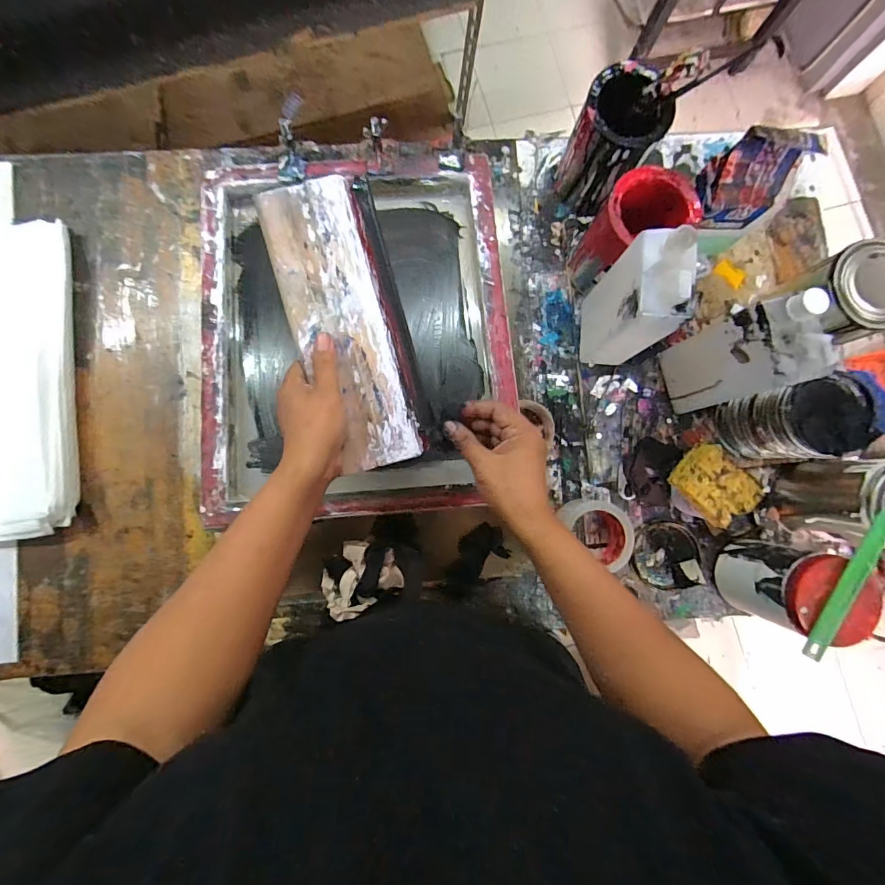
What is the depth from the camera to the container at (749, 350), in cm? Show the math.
Edges: (664, 384), (832, 336)
Actual size parallel to the image plane ≈ 21.0 cm
Size in the image = √((832 − 664)² + (384 − 336)²) = 175 px
Focal length ≈ 430 px
Distance = focal length × actual size ÷ size in the image = 430 × 21.0 ÷ 175 = 51.6 cm
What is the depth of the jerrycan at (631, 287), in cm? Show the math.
Edges: (697, 231), (581, 363)
Actual size parallel to the image plane ≈ 21.7 cm
Size in the image = √((697 − 581)² + (363 − 231)²) = 176 px
Distance = focal length × actual size ÷ size in the image = 430 × 21.7 ÷ 176 = 53.0 cm
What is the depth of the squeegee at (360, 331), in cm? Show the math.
Edges: (300, 182), (379, 467)
Actual size parallel to the image plane ≈ 30.8 cm
Size in the image = √((379 − 300)² + (467 − 182)²) = 296 px
Distance = focal length × actual size ÷ size in the image = 430 × 30.8 ÷ 296 = 44.7 cm
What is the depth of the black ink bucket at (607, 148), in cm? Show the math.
Edges: (639, 63), (576, 217)
Actual size parallel to the image plane ≈ 22.9 cm
Size in the image = √((639 − 576)² + (217 − 63)²) = 166 px
Distance = focal length × actual size ÷ size in the image = 430 × 22.9 ÷ 166 = 59.3 cm
